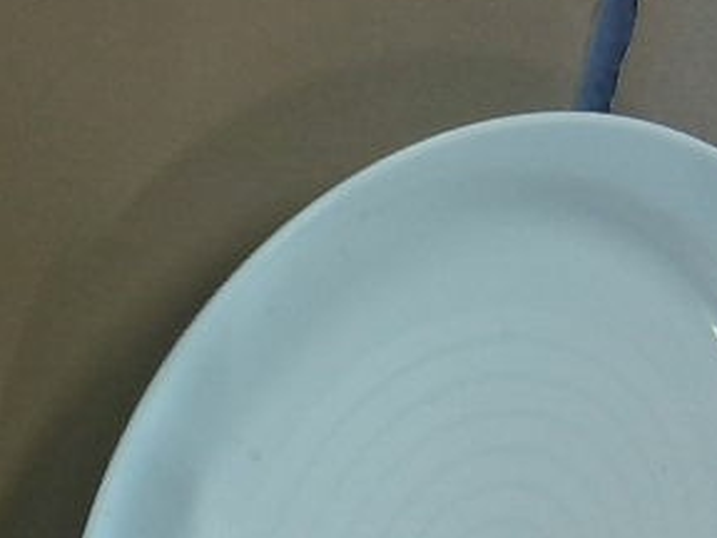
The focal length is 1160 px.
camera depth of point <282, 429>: 201 mm.
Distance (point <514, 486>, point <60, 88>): 115 mm.
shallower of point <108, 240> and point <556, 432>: Point <108, 240>.
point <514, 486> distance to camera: 230 mm.
